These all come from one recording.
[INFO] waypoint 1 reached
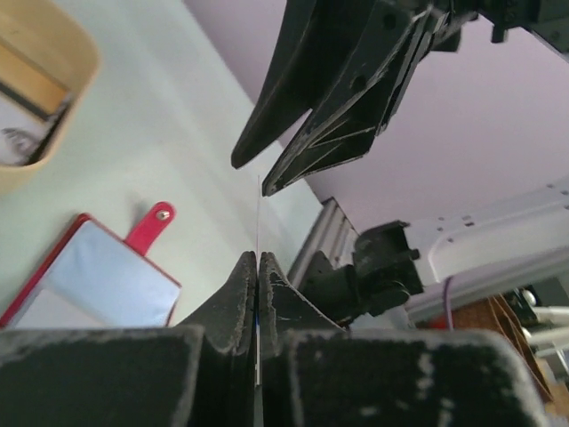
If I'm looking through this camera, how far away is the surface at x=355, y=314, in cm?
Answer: 46.9
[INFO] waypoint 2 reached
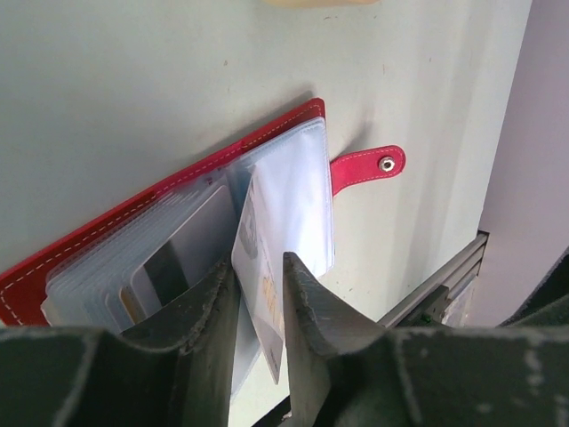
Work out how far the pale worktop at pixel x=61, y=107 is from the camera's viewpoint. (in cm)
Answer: 10.4
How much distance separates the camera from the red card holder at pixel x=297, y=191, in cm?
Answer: 18.0
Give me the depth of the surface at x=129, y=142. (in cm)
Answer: 12.2
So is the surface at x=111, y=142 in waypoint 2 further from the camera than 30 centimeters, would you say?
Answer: no
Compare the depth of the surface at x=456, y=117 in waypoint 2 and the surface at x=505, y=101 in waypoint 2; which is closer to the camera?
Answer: surface at x=456, y=117 in waypoint 2
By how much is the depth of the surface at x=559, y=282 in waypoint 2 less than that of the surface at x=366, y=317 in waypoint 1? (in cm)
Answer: 47.5
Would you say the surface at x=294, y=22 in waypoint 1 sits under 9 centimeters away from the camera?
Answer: no
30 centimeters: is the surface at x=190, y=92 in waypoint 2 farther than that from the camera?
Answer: no
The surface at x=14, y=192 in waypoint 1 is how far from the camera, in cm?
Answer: 25.3
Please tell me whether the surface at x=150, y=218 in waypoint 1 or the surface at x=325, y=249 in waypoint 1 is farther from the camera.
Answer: surface at x=325, y=249 in waypoint 1
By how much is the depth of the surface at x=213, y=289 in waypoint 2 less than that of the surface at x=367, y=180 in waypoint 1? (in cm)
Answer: 65.8
